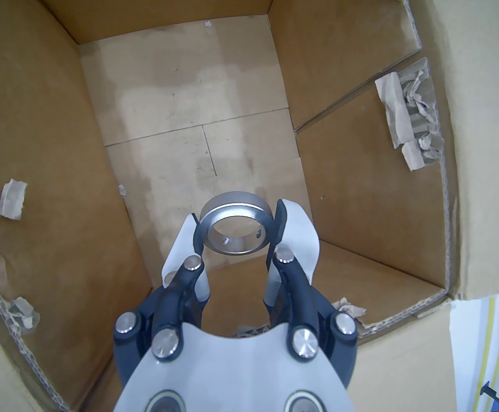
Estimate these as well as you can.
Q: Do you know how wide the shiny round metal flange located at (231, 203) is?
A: Around 43 mm.
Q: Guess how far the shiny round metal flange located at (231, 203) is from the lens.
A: Around 106 mm.
